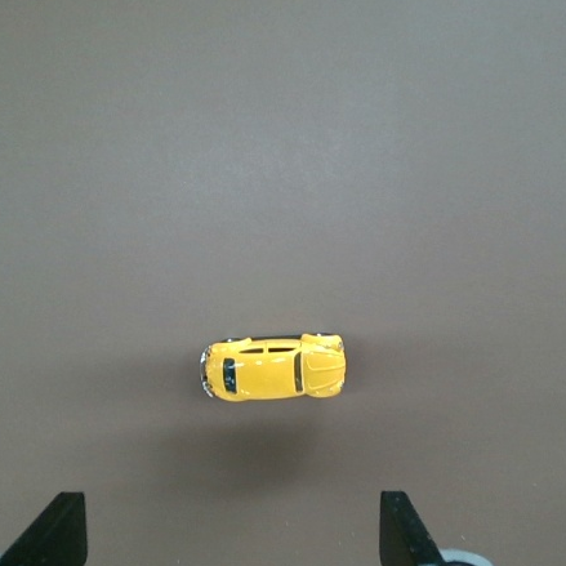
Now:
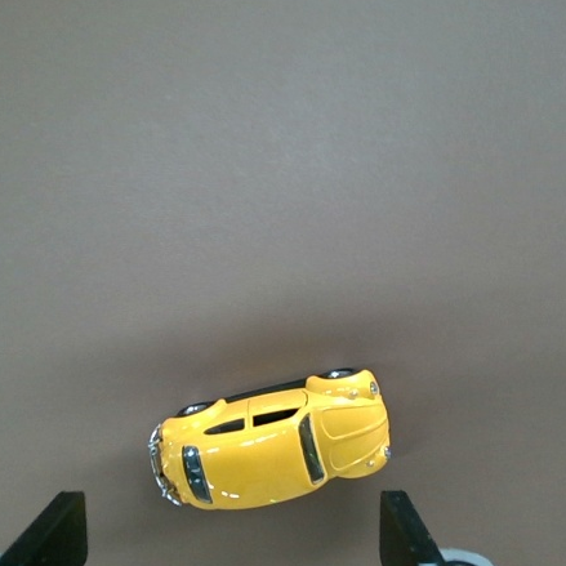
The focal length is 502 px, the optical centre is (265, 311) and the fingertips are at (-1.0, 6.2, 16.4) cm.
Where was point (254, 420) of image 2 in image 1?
[269, 349]
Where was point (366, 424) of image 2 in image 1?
[332, 365]
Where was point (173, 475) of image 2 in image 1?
[213, 375]
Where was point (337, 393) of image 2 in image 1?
[318, 344]
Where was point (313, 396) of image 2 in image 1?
[304, 343]
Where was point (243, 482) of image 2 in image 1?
[255, 385]
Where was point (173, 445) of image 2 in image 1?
[218, 357]
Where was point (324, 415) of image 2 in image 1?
[309, 355]
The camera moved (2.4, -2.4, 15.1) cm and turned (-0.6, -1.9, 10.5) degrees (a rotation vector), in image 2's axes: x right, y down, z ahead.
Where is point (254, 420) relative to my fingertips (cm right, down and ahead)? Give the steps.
In image 1: (269, 349)
Lens distortion: small
With the camera's turn undone = (269, 349) rotated by (0.6, 1.9, -10.5) degrees = (292, 341)
Parallax in y = 341 - 420 = -79 px
Pixels from centre = 341 - 311 = 30 px
Depth = (focal length * move down - pixels from centre * move ahead) / parallax = (502 * (-2.4) - 30 * 15.1) / (-79) = (-1204.8 - 453) / (-79) = -1657.8 / (-79) = 21.0 cm
Right of the camera = (x - centre x) * depth / focal length = (254 - 265) * 21.0 / 502 = -0.5 cm
Down from the camera = (y - centre y) * depth / focal length = (420 - 311) * 21.0 / 502 = 4.6 cm
Offset = (right, down, depth) - fingertips = (-0.5, 4.6, 21.0) - (-1.0, 6.2, 16.4) = (0.5, -1.6, 4.6) cm
Between the fingers? no
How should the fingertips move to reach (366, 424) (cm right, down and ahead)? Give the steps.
In image 1: (332, 365)
Lens distortion: small
With the camera's turn undone = (332, 365) rotated by (0.6, 1.9, -10.5) degrees = (357, 345)
Parallax in y = 345 - 424 = -79 px
Pixels from centre = 345 - 311 = 34 px
Depth = (focal length * move down - pixels from centre * move ahead) / parallax = (502 * (-2.4) - 34 * 15.1) / (-79) = (-1204.8 - 513.4) / (-79) = -1718.2 / (-79) = 21.7 cm
Right of the camera = (x - centre x) * depth / focal length = (366 - 265) * 21.7 / 502 = 4.4 cm
Down from the camera = (y - centre y) * depth / focal length = (424 - 311) * 21.7 / 502 = 4.9 cm
Offset = (right, down, depth) - fingertips = (4.4, 4.9, 21.7) - (-1.0, 6.2, 16.4) = (5.4, -1.3, 5.3) cm
Between the fingers? no
